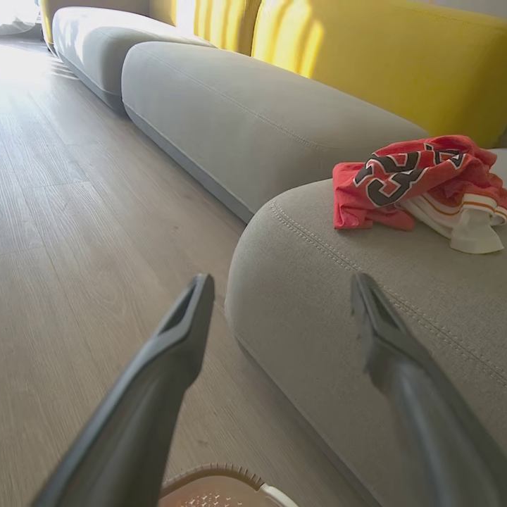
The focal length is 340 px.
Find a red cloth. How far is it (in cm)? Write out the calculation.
Pixel: (439, 166)
Opposite edges: (334, 197), (490, 172)
Size in the image = sqrt((490 - 334)^2 + (197 - 172)^2) = 158 px
True size: about 17.6 cm
Distance from the camera = focal length * true size / size in the image = 340 * 17.6 / 158 = 37.9 cm
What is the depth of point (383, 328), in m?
0.086
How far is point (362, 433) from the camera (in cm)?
38.8
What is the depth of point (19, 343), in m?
0.589
